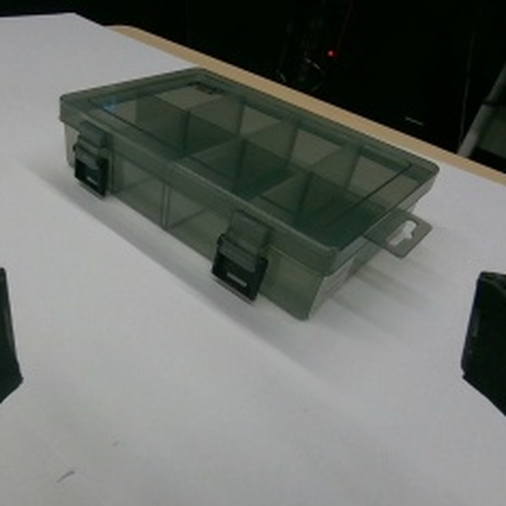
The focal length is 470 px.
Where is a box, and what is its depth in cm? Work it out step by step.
Position in the image: (286, 194)
Endpoints: (60, 116), (401, 256)
Size in pixels = √((401 - 60)² + (256 - 116)²) = 369 px
Real size ≈ 21.3 cm
Distance = focal length · real size / size in pixels = 470 · 21.3 / 369 = 27.1 cm
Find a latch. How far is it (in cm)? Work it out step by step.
Position in the image: (239, 262)
Endpoints: (217, 242), (267, 266)
Size in pixels = √((267 - 217)² + (266 - 242)²) = 55 px
Real size ≈ 2.7 cm
Distance = focal length · real size / size in pixels = 470 · 2.7 / 55 = 23.1 cm
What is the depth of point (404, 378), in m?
0.209
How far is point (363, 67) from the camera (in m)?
1.846
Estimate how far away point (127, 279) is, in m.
0.237
